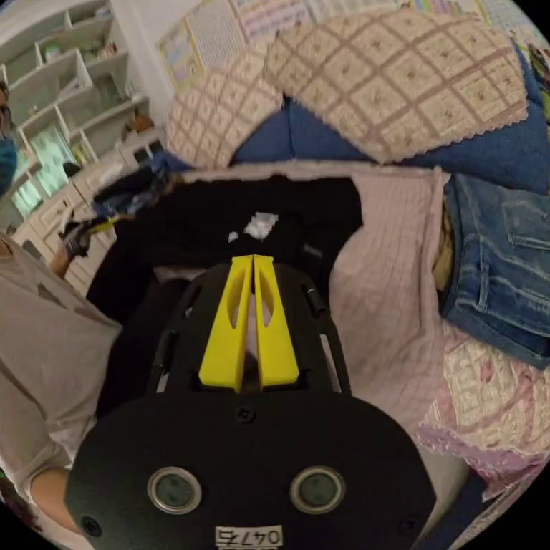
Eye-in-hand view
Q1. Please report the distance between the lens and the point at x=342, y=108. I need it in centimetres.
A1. Estimated at 55.5 centimetres.

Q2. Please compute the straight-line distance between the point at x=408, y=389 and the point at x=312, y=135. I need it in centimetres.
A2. Estimated: 86.8 centimetres.

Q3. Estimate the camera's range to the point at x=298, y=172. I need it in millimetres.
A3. The depth is 761 millimetres.

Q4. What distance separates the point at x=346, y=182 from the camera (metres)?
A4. Around 0.592 metres.

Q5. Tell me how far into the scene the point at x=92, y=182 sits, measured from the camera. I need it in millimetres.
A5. It's 1207 millimetres away.

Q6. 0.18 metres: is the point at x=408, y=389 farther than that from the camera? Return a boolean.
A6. true

